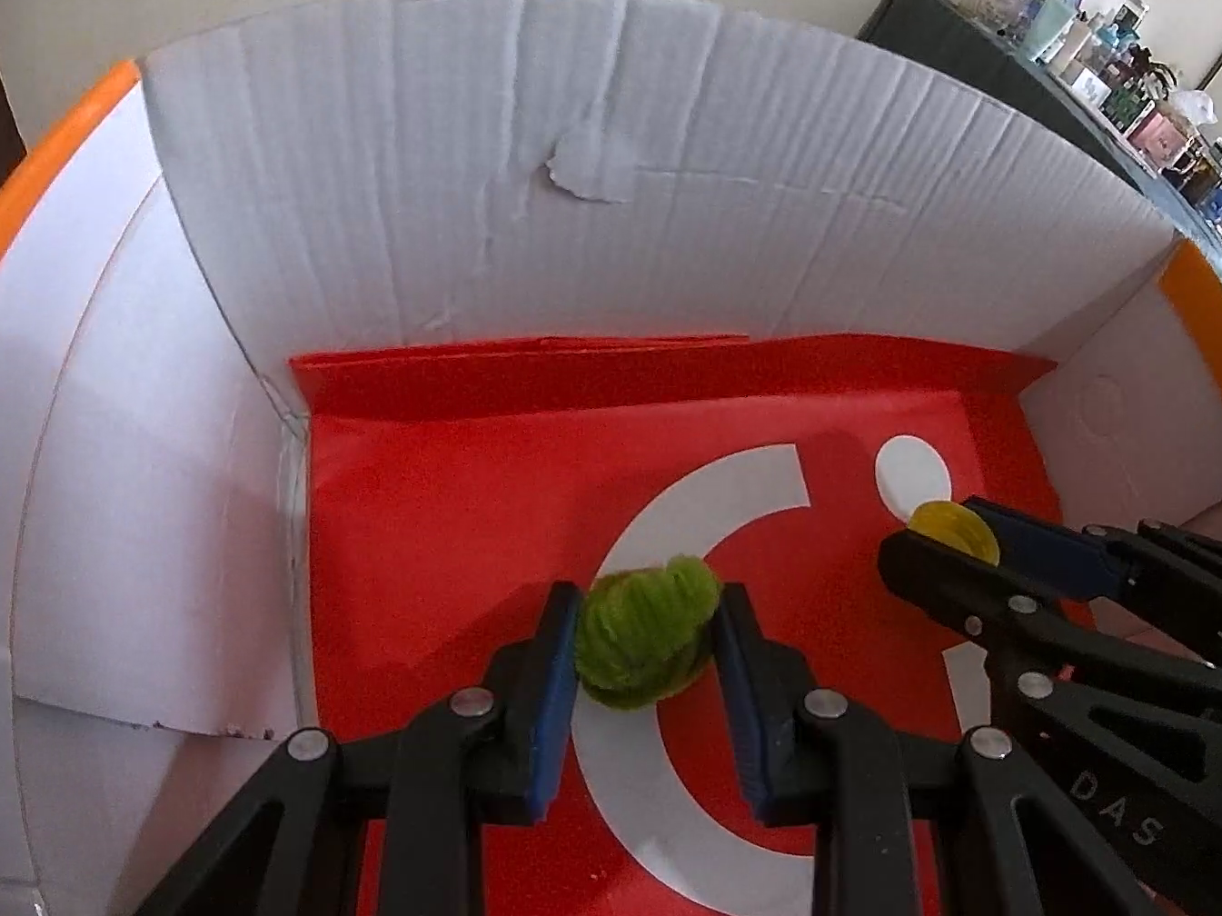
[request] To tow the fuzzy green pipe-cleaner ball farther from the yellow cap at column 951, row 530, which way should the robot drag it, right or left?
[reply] left
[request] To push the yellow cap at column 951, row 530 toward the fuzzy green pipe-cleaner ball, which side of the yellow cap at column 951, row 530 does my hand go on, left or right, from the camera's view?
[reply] right
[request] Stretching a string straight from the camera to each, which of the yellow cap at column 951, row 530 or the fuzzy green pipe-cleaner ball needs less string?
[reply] the fuzzy green pipe-cleaner ball
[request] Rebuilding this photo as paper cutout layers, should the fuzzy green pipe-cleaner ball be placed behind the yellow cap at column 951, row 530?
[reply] no
